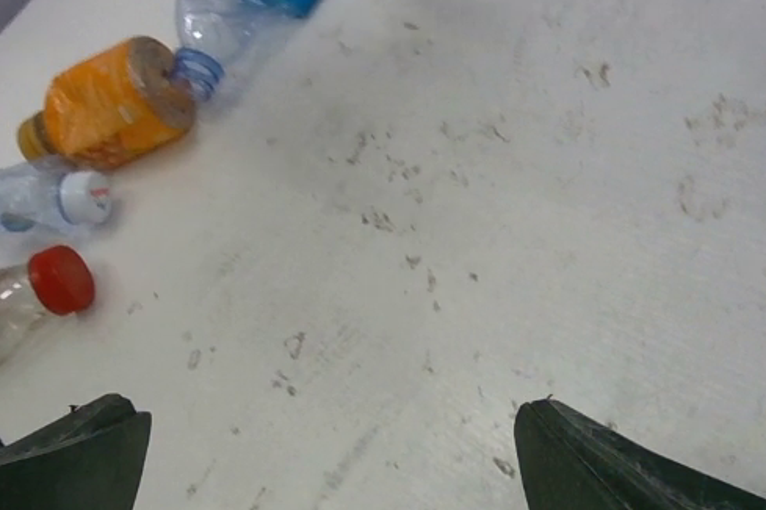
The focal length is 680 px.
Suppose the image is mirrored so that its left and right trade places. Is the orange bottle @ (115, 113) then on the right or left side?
right
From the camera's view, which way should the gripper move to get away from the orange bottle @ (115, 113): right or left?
right
